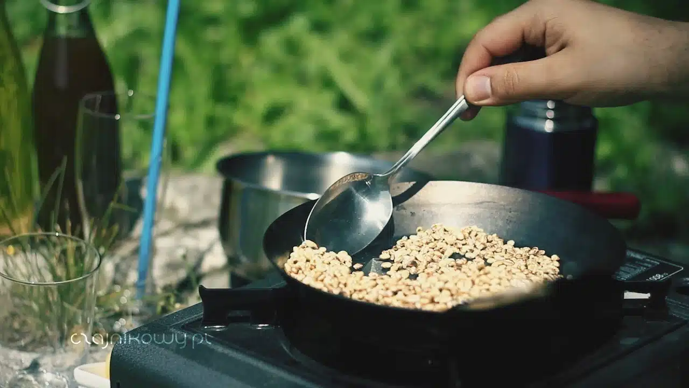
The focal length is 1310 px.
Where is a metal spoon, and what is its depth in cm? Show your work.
Position in the image: (364, 199)
Edges: (317, 243), (466, 103)
Apparent size = sqrt((466 - 317)^2 + (243 - 103)^2) = 204 px
Physical size: about 15.2 cm
Depth = focal length * physical size / apparent size = 1310 * 15.2 / 204 = 97.6 cm
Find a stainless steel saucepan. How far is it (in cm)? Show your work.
Position in the image: (278, 195)
Edges: (220, 228), (390, 162)
Apparent size = sqrt((390 - 220)^2 + (228 - 162)^2) = 182 px
Physical size: about 15.0 cm
Depth = focal length * physical size / apparent size = 1310 * 15.0 / 182 = 108.0 cm
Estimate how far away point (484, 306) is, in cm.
79.2
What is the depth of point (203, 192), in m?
1.329
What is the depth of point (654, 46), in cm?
95.6
